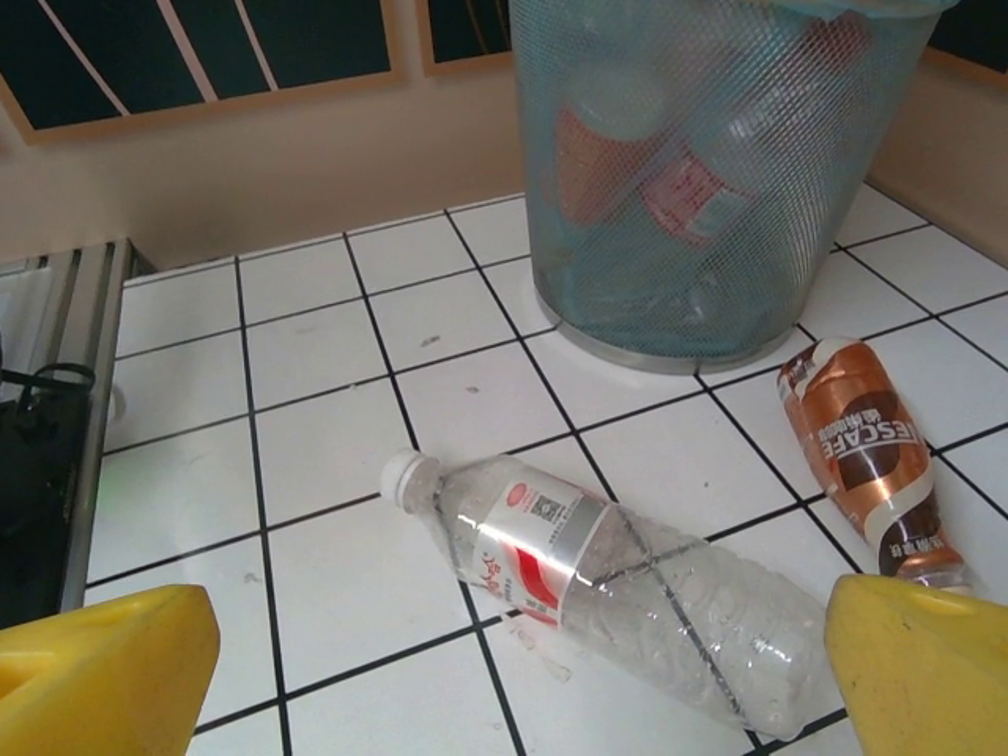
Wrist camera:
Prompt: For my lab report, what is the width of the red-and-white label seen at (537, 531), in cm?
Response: It's about 4.7 cm across.

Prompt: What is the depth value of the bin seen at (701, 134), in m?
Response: The camera is 0.302 m from the bin seen at (701, 134).

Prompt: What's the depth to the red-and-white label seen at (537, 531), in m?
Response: Close to 0.285 m.

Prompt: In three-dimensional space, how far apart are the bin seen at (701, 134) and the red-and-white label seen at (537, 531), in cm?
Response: Roughly 20.7 cm in a straight line.

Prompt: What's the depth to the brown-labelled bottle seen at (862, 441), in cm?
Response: Approximately 32.5 cm.

